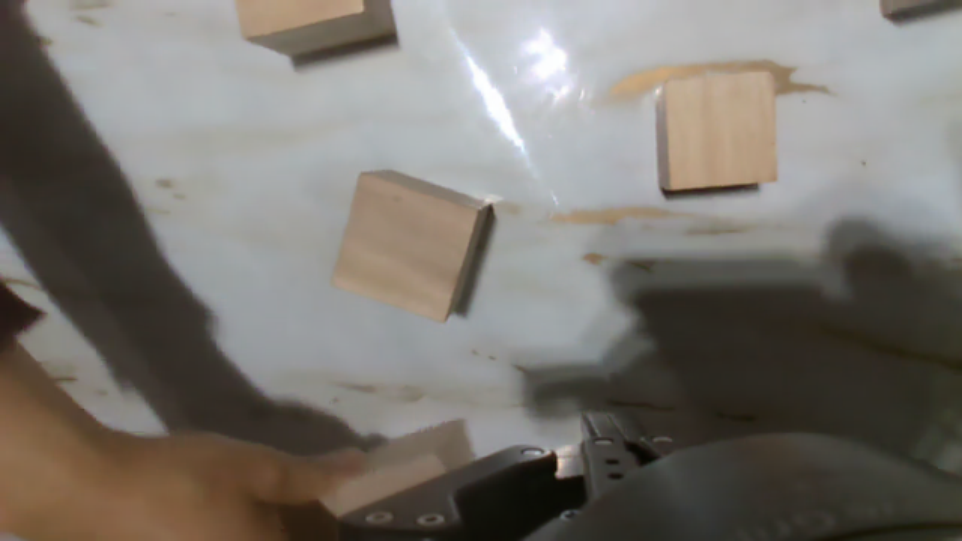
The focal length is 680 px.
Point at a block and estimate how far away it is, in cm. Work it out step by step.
Position in the image: (716, 107)
Opposite edges: (714, 76), (719, 187)
Span in the image = √((719 − 714)² + (187 − 76)²) = 111 px
True span ≈ 5.0 cm
Depth = focal length × true span / span in the image = 680 × 5.0 / 111 = 30.6 cm
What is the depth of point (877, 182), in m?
0.356
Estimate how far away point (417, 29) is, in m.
0.368
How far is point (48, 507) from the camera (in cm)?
22.3
